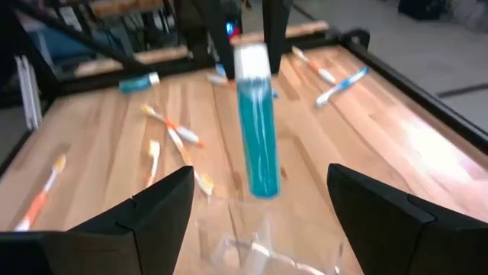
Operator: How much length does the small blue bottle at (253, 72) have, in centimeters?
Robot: I'd put the small blue bottle at (253, 72) at 8.9 cm.
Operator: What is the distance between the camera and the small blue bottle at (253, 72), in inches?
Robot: 5.6 in from the camera.
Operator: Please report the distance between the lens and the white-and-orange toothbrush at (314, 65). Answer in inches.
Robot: I'd say 22.7 in.
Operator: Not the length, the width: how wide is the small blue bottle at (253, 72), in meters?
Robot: I'd estimate 0.019 m.
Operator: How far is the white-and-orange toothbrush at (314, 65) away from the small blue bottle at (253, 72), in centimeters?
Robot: My estimate is 48.1 cm.
